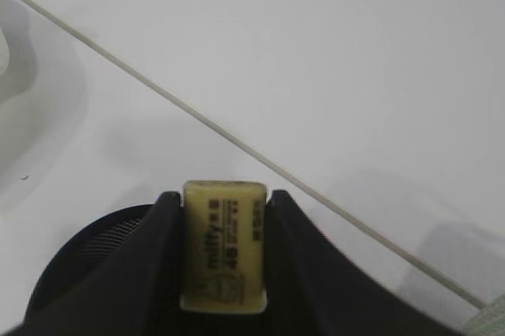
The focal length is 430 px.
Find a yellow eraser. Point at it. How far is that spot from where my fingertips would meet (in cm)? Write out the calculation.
Where the fingertips would meet: at (221, 204), depth ≈ 12.1 cm
Yellow eraser: at (224, 246), depth ≈ 11.0 cm
Ahead = object depth − fingertip depth = 11.0 − 12.1 = -1.1 cm
Right of the fingertips ≈ 0.1 cm
Down from the fingertips ≈ 0.8 cm
Total distance = √(ahead² + right² + down²) = √((-1.1)² + 0.1² + 0.8²) = 1.4 cm
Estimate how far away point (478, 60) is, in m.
0.440
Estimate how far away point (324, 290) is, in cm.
7.2
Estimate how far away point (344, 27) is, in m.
0.435
